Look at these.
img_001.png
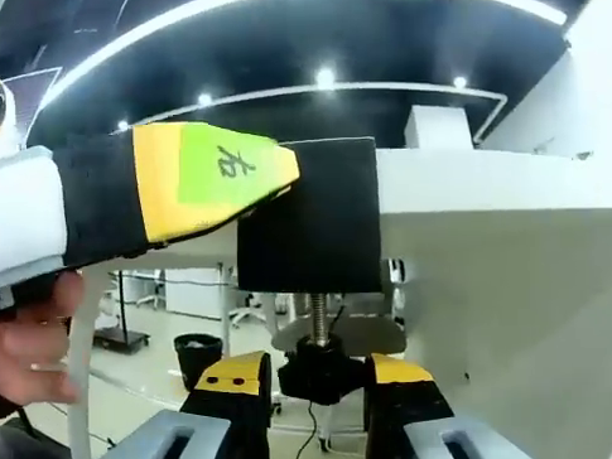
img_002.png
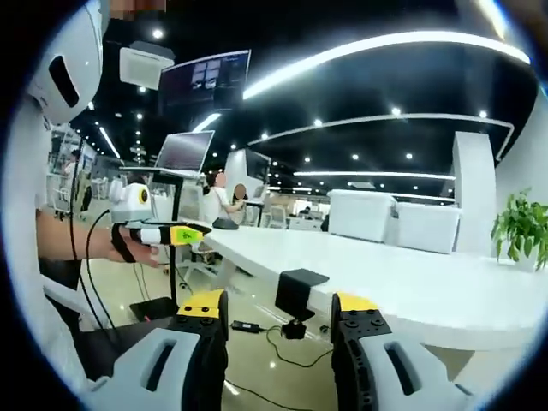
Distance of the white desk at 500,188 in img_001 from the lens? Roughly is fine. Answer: Around 8 centimetres
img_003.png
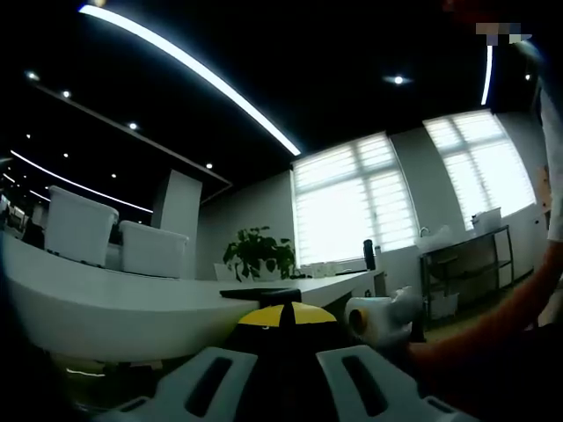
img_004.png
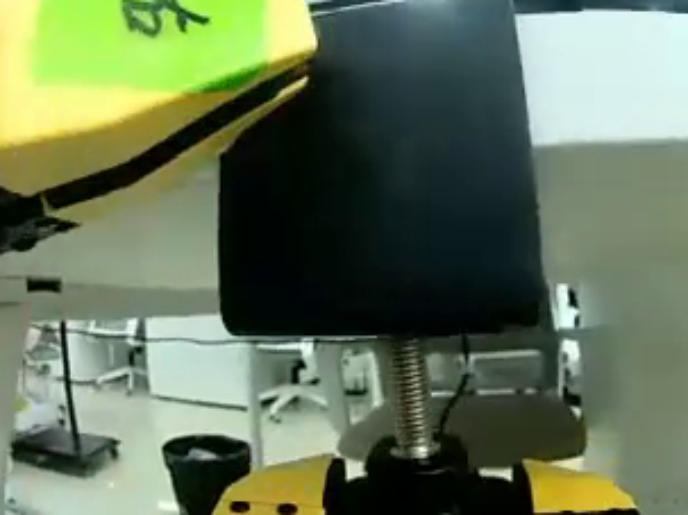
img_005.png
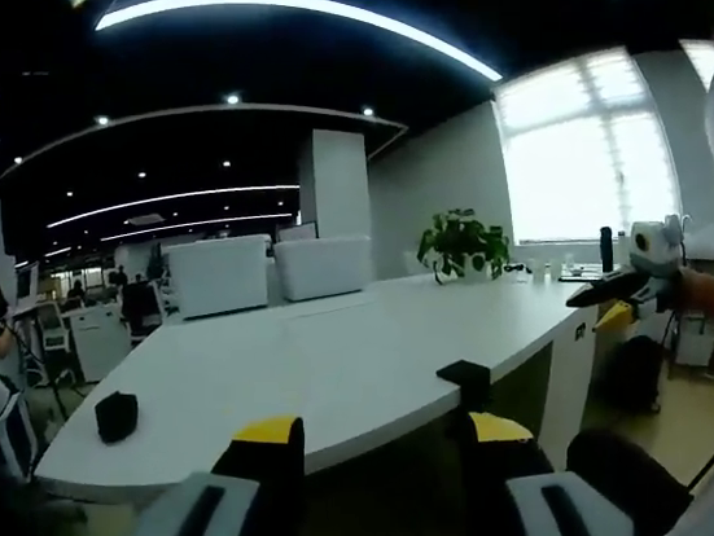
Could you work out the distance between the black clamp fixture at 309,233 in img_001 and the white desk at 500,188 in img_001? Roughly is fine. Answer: Around 8 centimetres
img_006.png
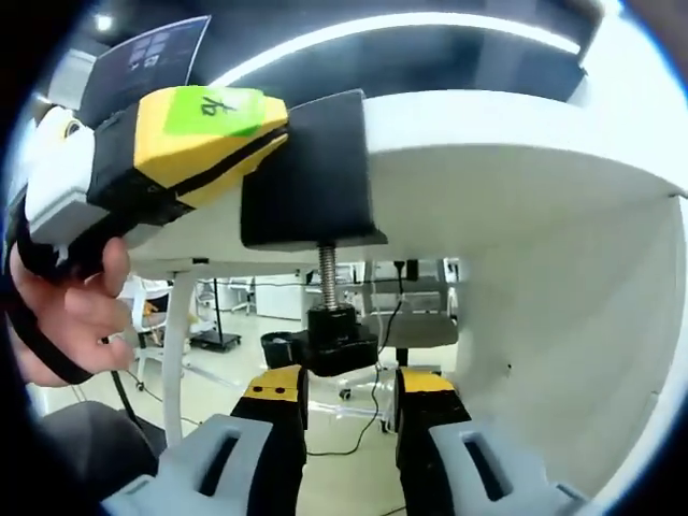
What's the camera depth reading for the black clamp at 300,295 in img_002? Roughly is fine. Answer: Around 20 centimetres
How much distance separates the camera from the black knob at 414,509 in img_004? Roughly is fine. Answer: Around 8 centimetres
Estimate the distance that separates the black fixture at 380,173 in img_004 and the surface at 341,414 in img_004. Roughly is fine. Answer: Around 90 centimetres
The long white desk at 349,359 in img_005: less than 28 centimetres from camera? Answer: No
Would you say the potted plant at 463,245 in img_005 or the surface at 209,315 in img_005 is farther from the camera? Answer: The potted plant at 463,245 in img_005
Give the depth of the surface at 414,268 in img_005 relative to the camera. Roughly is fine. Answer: Around 188 centimetres
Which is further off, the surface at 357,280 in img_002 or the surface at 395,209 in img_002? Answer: The surface at 395,209 in img_002
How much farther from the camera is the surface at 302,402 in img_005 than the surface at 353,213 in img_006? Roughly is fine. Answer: 21 centimetres
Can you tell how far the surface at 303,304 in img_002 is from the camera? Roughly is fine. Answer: Around 19 centimetres
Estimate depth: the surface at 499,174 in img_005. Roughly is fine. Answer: Around 277 centimetres
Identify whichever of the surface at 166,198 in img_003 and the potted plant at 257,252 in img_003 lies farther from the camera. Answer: The surface at 166,198 in img_003
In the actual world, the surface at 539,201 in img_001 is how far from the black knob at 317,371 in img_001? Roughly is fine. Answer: Around 11 centimetres
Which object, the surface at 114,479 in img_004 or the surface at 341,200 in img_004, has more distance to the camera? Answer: The surface at 114,479 in img_004
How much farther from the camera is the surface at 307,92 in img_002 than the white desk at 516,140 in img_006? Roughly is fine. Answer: 257 centimetres
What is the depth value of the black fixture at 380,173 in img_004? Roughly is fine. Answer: Around 7 centimetres
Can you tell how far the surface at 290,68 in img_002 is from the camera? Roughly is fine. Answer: Around 178 centimetres
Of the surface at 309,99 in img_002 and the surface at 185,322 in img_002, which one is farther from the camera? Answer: The surface at 309,99 in img_002
